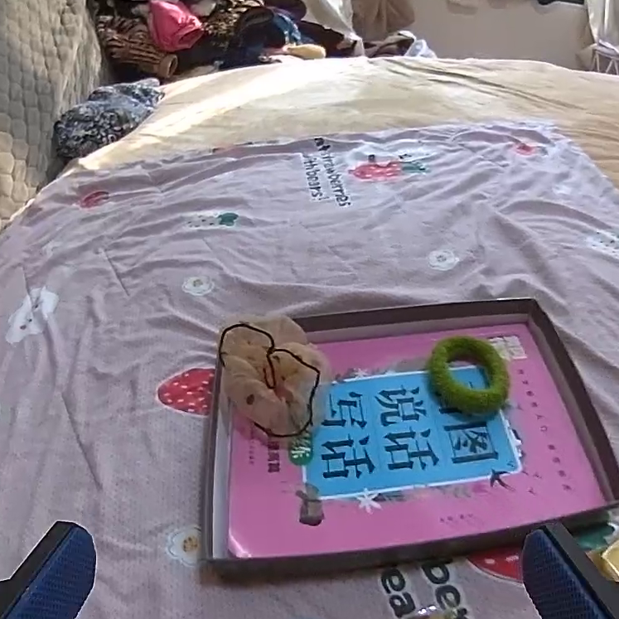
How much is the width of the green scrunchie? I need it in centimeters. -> 7 cm
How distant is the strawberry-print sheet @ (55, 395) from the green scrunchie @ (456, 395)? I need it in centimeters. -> 38 cm
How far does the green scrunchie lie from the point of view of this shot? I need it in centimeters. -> 41 cm
